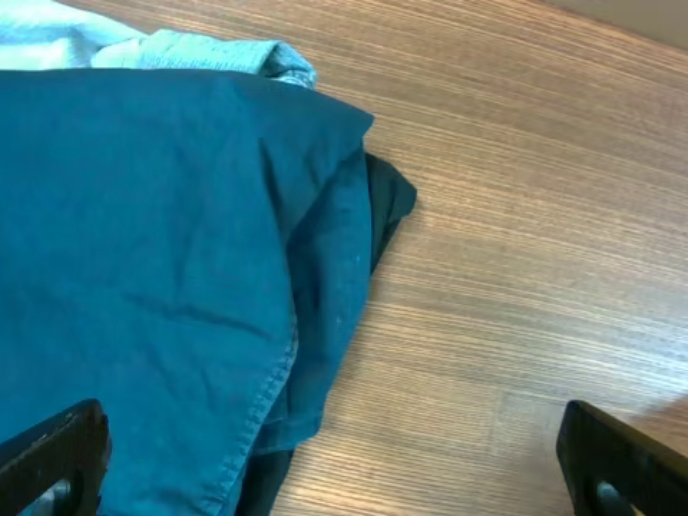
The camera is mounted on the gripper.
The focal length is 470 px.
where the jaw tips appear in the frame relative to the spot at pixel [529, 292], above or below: below
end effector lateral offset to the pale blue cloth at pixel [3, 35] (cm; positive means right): -17.7
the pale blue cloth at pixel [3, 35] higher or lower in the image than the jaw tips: higher
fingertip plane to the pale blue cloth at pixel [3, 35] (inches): 7.9
